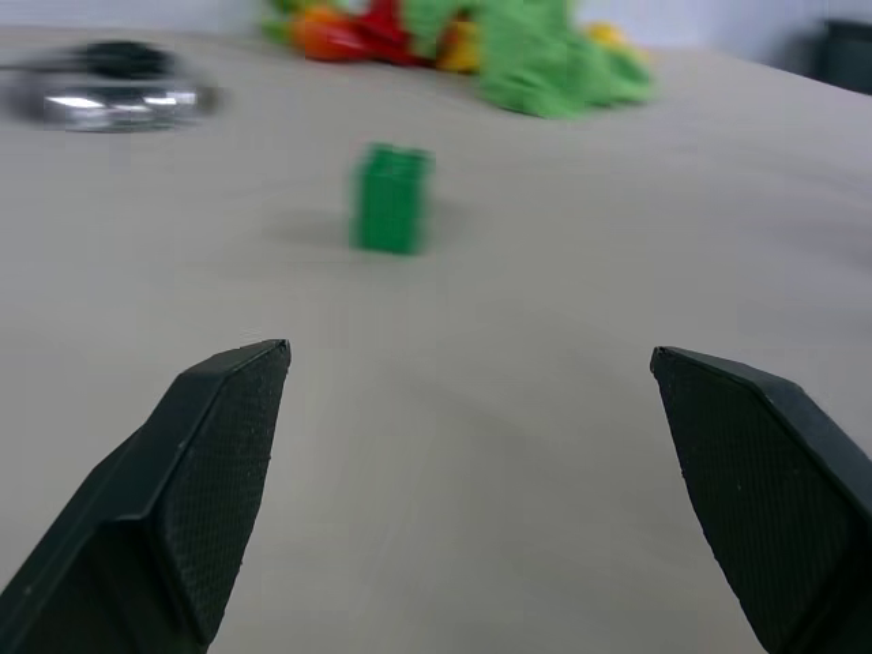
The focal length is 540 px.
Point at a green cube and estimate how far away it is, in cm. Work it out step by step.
Position in the image: (390, 198)
Edges: (354, 194), (426, 203)
Apparent size = √((426 − 354)² + (203 − 194)²) = 73 px
True size ≈ 3.3 cm
Distance from the camera = focal length × true size / apparent size = 540 × 3.3 / 73 = 24.4 cm
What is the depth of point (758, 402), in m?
0.071
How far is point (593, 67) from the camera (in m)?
0.459
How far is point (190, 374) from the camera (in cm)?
7.6
